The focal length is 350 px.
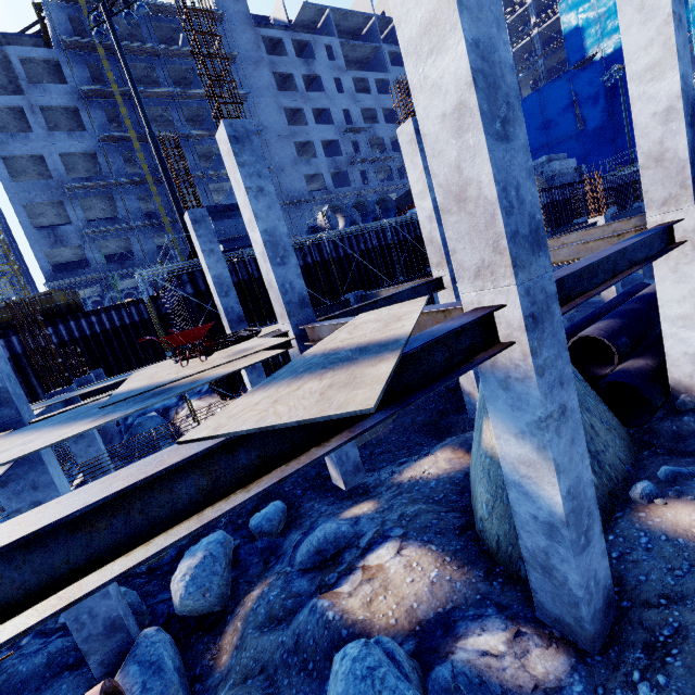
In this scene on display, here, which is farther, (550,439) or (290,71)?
(290,71)

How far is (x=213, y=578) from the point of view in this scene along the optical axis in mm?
6605

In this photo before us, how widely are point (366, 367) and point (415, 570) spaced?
452 centimetres

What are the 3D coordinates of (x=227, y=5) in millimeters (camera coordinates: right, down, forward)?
(-13456, -38299, 38969)

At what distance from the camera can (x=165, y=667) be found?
5.36 meters

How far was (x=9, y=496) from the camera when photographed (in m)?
4.95

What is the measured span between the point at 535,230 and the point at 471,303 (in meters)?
0.83

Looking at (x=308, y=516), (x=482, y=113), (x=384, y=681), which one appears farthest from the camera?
(x=308, y=516)

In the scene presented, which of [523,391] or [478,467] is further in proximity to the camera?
[478,467]

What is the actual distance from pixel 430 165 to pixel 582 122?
6421 cm

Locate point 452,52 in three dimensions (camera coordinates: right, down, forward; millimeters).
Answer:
(825, -2320, 2734)

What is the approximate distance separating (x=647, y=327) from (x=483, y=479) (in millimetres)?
5557

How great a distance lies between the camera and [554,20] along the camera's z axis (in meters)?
48.7

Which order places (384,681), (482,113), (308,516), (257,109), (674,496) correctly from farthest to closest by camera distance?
(257,109) → (308,516) → (674,496) → (384,681) → (482,113)

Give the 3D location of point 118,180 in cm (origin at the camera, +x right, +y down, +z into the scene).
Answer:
(-2107, -1536, 3203)

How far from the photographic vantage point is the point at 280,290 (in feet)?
23.3

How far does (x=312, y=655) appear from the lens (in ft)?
14.8

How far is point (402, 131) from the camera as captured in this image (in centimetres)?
937

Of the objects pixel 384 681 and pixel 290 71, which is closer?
pixel 384 681

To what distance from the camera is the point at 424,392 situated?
103 inches

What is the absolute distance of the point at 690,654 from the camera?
3.14 m

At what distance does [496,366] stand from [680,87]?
5.61 meters

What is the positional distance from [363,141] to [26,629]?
5598 cm
